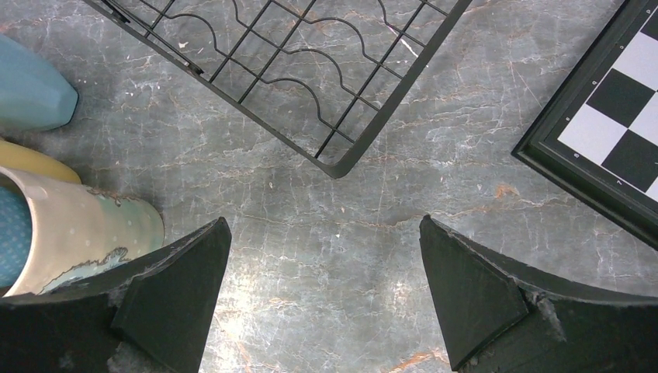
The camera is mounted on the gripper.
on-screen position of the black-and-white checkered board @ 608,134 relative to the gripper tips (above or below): above
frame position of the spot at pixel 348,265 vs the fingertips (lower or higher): lower
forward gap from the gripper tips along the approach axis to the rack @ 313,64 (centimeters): 22
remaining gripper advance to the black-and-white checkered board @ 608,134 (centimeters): 11
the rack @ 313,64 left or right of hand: left
